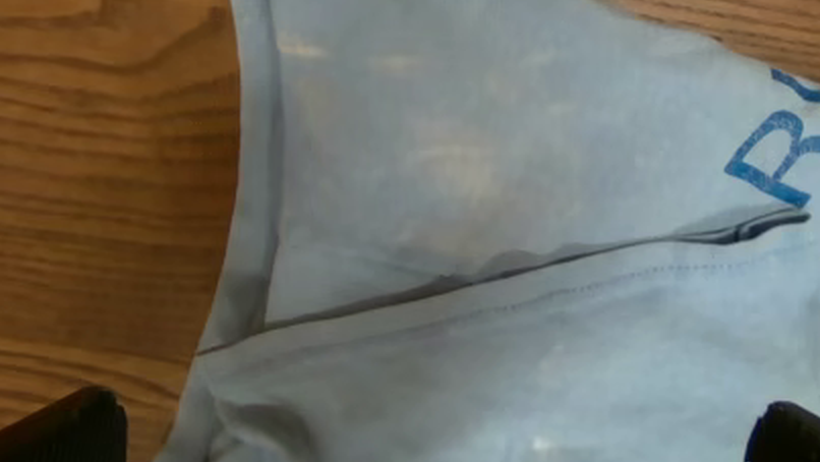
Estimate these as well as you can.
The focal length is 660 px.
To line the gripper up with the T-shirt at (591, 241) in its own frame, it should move 5cm right and 4cm down.
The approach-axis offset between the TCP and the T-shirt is 12cm.
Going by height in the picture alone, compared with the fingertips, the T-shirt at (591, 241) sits higher.
